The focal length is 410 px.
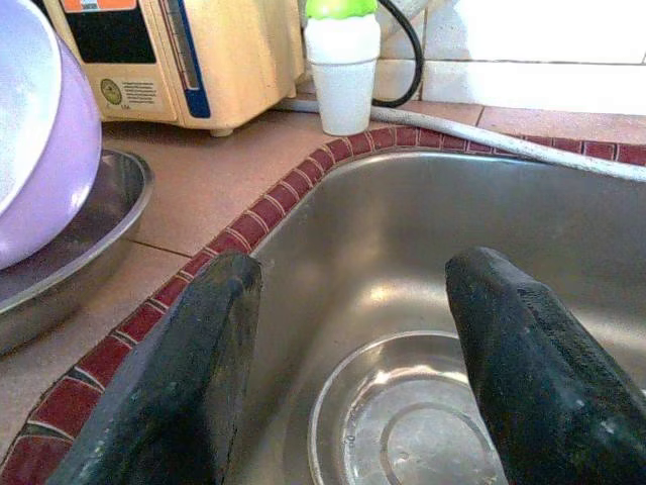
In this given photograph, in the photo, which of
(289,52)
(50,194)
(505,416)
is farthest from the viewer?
(289,52)

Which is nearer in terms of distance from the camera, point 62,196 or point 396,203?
point 62,196

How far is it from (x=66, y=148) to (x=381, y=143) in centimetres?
20.8

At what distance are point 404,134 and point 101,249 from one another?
22.9 centimetres

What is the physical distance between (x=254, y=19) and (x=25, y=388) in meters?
0.250

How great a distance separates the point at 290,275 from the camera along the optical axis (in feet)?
0.835

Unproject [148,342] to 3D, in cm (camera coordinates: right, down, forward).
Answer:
(-2.8, 1.7, 6.5)

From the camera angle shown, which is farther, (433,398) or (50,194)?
(433,398)

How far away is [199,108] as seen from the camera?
0.278 meters

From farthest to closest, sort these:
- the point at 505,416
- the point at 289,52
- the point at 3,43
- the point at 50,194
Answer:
the point at 289,52
the point at 3,43
the point at 50,194
the point at 505,416

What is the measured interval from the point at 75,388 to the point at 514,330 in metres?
0.145

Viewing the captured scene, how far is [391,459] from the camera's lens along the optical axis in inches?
10.45

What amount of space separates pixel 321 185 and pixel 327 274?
63 millimetres

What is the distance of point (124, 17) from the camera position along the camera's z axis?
25.9 centimetres

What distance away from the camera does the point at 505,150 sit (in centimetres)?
28.0

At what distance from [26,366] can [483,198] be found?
0.276 m

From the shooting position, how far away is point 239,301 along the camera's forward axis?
76 mm

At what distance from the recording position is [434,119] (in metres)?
0.301

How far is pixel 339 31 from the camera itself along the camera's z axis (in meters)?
0.264

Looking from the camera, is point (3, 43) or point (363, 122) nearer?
point (3, 43)

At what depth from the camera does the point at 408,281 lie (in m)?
0.324

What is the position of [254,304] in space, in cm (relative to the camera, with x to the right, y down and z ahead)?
(-1.5, 1.5, 9.0)

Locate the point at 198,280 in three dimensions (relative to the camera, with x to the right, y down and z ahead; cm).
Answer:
(-2.5, 0.9, 8.0)
